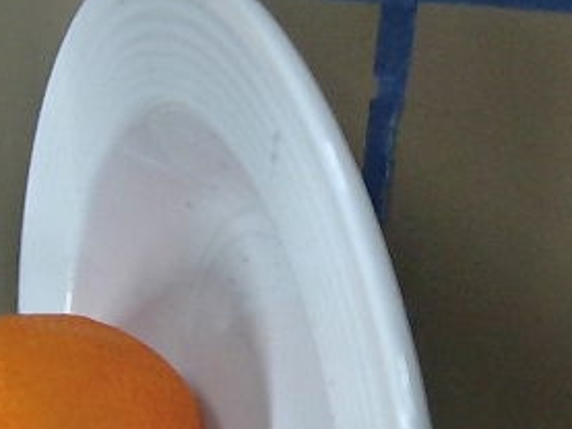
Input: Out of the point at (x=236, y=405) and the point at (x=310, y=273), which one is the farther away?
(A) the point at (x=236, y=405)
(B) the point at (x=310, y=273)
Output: A
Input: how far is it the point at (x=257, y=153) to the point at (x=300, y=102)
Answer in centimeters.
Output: 2.0 centimeters
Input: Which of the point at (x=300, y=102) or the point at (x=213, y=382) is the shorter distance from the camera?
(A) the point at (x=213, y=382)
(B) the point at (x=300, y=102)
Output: B
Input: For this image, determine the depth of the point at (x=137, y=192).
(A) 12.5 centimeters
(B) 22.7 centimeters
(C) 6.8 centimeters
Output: B
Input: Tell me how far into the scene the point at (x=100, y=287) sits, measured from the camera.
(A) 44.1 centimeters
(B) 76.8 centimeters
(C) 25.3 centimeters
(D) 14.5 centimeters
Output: C
